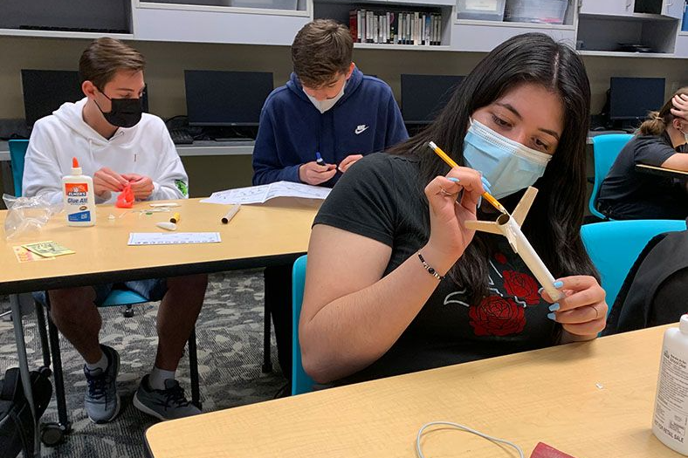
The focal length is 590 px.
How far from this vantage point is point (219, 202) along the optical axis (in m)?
2.16

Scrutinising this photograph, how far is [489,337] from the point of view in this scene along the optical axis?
105 centimetres

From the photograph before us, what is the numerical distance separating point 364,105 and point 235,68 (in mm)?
1812

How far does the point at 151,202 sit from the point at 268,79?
190 centimetres

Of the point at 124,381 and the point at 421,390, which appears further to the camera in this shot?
the point at 124,381

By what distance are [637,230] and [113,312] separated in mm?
2470

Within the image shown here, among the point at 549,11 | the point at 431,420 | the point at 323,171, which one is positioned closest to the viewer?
the point at 431,420

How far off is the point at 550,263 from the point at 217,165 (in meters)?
3.14

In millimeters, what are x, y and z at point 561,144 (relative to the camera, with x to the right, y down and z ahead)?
(408, -159, 1112)

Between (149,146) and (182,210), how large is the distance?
41 centimetres

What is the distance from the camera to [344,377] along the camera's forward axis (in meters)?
0.99

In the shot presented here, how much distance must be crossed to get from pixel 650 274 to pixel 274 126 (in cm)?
154

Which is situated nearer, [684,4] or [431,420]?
[431,420]

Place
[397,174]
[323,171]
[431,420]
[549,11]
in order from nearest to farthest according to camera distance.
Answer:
[431,420], [397,174], [323,171], [549,11]

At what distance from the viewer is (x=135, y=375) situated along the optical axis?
7.73 feet

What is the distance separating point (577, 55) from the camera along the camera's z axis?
108 cm

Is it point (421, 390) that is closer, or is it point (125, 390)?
point (421, 390)

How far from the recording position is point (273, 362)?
2510 millimetres

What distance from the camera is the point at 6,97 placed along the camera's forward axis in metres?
3.48

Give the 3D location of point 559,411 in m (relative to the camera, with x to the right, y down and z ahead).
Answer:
(0.29, 0.24, 0.80)

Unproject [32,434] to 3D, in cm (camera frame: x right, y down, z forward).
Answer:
(-86, 57, 164)

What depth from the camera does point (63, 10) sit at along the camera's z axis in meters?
3.48

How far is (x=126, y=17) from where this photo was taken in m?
3.60
